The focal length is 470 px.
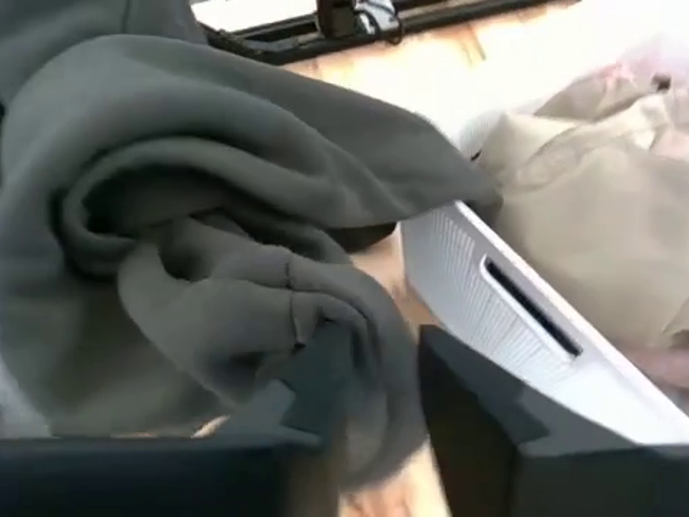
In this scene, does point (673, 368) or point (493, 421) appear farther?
point (673, 368)

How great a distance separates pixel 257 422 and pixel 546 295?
0.225 meters

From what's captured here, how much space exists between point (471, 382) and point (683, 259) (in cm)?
31.2

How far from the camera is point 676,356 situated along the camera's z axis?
334 millimetres

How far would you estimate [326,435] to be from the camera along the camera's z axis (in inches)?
2.36

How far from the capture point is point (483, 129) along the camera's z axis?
38.8cm

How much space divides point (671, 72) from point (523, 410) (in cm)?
52.8

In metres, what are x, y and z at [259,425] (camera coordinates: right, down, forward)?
(-0.011, 0.022, 0.061)

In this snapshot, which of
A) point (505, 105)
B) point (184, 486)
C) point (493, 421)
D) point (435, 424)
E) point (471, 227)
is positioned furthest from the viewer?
point (505, 105)

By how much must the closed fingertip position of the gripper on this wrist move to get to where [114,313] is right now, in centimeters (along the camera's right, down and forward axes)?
(-8.5, -0.1, 4.0)

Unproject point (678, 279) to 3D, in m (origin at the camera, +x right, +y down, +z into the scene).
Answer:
(0.226, 0.014, 0.311)

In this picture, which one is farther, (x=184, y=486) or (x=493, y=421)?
(x=493, y=421)

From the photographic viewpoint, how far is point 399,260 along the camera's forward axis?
0.512 meters

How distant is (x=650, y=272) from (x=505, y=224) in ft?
0.345

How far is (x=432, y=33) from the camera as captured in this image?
0.678 meters

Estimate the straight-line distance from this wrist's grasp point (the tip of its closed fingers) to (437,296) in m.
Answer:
0.333

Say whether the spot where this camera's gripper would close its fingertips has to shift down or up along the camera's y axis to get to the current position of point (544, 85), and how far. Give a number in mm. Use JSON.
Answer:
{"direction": "up", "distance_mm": 171}

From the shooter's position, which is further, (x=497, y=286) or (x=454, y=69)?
(x=454, y=69)

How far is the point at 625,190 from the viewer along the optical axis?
330mm

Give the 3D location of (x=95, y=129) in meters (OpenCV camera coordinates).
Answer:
(-0.070, -0.036, 0.130)

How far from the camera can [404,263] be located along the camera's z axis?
18.21 inches

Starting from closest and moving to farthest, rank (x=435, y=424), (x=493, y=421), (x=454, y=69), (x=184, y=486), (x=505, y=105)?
1. (x=184, y=486)
2. (x=493, y=421)
3. (x=435, y=424)
4. (x=505, y=105)
5. (x=454, y=69)

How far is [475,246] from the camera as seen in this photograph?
0.966 feet

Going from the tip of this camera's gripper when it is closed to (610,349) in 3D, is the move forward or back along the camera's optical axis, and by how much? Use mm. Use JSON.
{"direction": "forward", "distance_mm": 125}

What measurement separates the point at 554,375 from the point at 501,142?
17.8cm

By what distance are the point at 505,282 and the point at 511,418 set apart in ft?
0.815

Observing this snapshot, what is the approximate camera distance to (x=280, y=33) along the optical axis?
2.233 ft
